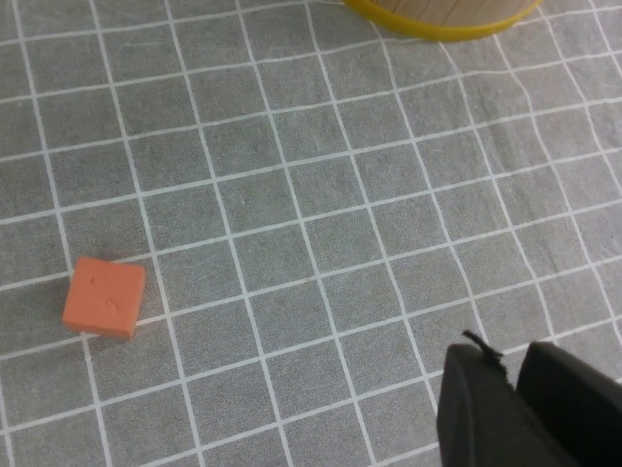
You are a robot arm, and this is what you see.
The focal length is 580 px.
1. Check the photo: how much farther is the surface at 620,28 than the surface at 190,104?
approx. 12.9 centimetres
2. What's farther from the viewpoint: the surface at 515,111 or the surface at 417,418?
the surface at 515,111
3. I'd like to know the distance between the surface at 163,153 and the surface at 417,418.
approx. 23.2 centimetres
